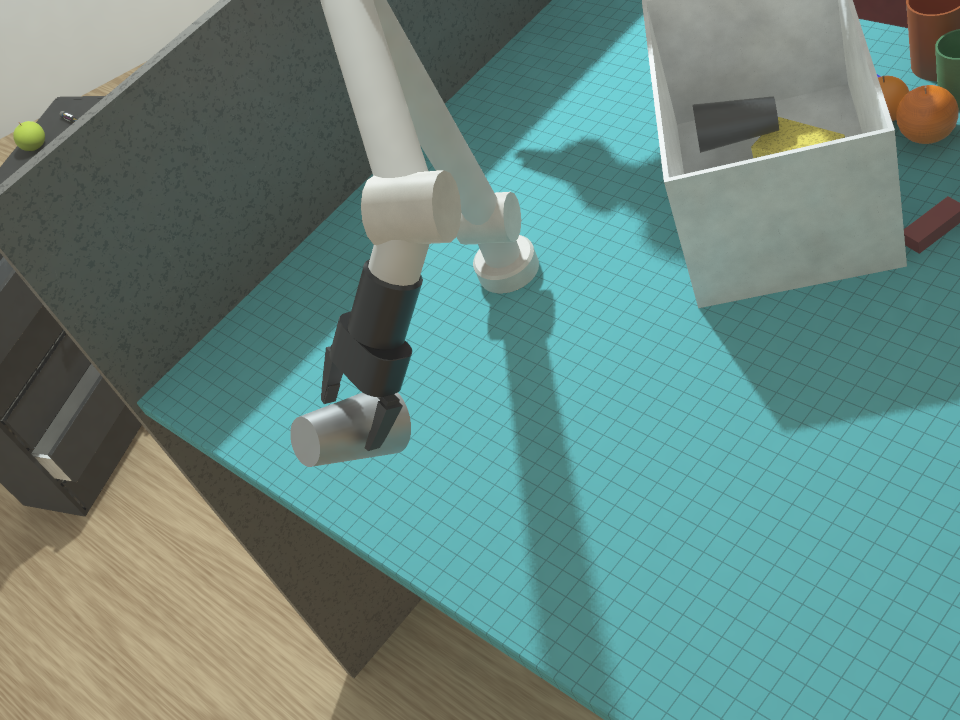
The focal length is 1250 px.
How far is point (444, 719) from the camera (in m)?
2.325
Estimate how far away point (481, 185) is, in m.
1.611
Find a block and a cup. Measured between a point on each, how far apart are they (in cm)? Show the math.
Block: at (932, 225), depth ≈ 155.3 cm
Cup: at (734, 121), depth ≈ 169.7 cm
Offset across the image ≈ 26.7 cm
Depth offset = 169.7 - 155.3 = 14.4 cm
Straight-line distance = √(offset across the image² + depth offset²) = √(26.7² + 14.4²) = 30.3 cm
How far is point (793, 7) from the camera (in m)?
1.706
